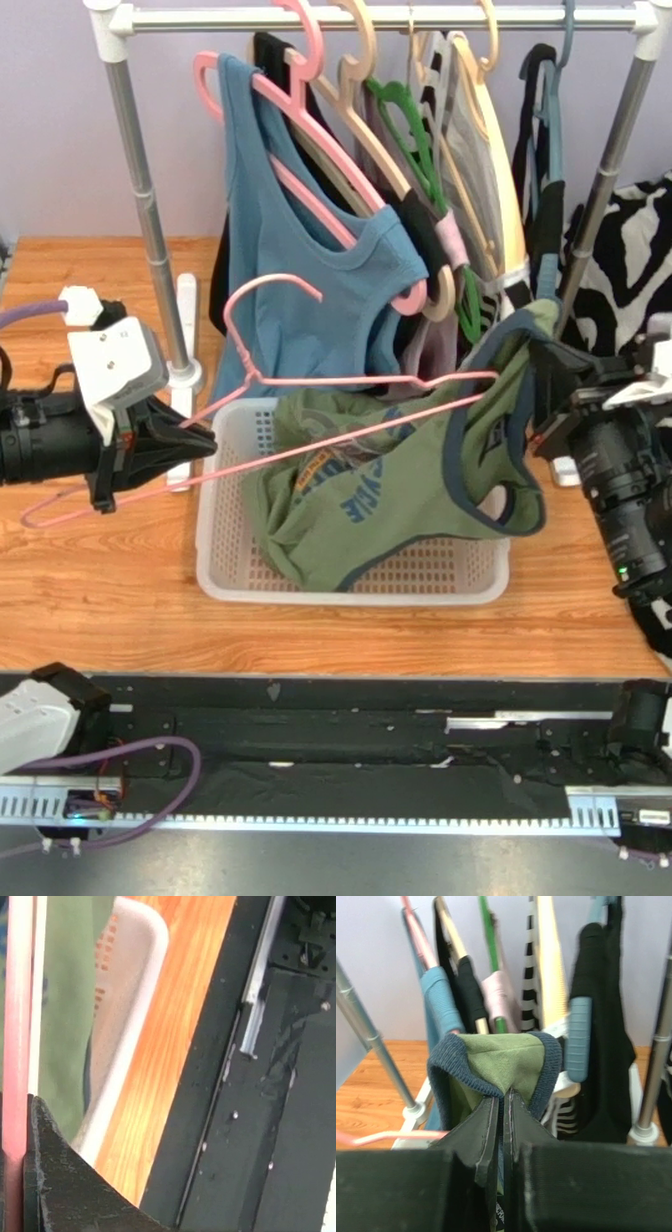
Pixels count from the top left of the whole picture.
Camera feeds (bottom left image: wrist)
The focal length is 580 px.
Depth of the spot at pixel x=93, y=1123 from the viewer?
45.2 centimetres

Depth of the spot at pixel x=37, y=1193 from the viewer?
8.6 centimetres

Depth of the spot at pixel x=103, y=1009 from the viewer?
59.2 centimetres

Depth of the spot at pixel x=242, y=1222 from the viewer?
55.6 centimetres

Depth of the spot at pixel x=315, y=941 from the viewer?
65.4 centimetres

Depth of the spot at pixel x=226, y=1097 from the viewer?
59.5 centimetres

